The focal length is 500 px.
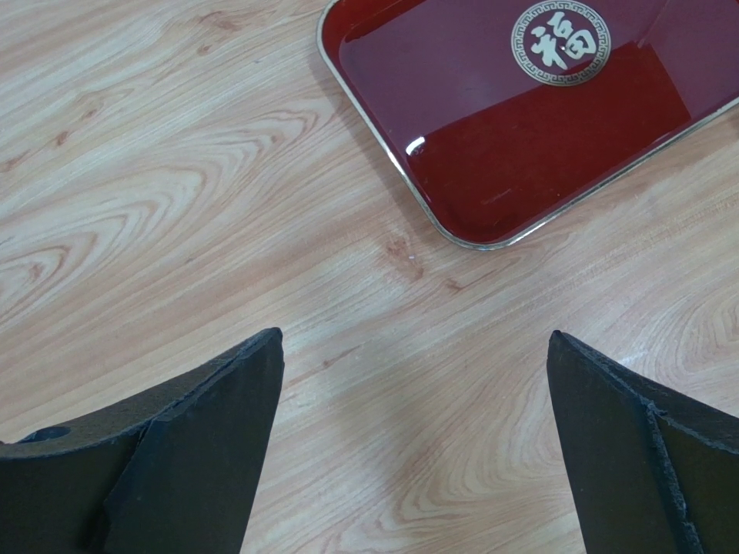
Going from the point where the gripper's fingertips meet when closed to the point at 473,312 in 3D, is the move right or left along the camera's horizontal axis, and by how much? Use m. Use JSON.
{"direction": "right", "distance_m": 0.041}

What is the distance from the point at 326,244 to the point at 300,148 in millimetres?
58

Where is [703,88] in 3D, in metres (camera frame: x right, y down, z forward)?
(0.182, -0.103, 0.256)

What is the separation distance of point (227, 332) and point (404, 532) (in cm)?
13.5

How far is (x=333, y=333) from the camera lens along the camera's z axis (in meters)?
0.26

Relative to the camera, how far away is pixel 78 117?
30.7 cm

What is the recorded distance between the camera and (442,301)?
257 millimetres

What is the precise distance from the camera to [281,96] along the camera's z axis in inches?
11.51

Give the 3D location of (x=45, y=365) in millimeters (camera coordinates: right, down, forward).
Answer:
(-171, 47, 280)

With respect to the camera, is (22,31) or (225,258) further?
(22,31)

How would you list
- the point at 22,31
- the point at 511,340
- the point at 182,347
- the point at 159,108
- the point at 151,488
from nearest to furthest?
1. the point at 151,488
2. the point at 511,340
3. the point at 182,347
4. the point at 159,108
5. the point at 22,31

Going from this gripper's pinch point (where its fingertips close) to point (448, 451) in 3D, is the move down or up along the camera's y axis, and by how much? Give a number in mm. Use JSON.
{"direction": "down", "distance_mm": 65}

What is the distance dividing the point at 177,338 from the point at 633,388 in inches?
9.27

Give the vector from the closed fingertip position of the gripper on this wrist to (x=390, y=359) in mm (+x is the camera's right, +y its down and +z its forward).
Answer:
(-2, 22, 107)

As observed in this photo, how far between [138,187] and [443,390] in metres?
0.20

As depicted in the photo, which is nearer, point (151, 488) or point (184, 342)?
point (151, 488)

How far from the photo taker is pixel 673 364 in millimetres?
235

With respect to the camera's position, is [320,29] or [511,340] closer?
[511,340]

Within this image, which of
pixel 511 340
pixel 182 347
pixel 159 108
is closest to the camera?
pixel 511 340

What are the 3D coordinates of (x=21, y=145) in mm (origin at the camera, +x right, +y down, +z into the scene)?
(-201, -77, 308)

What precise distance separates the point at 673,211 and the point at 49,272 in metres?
0.34

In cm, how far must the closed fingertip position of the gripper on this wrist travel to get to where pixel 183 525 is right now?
7.8

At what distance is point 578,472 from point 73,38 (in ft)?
1.18

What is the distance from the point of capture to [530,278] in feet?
0.83

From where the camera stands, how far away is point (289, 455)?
0.829 feet

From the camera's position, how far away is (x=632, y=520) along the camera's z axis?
0.09 metres

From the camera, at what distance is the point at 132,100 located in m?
0.30
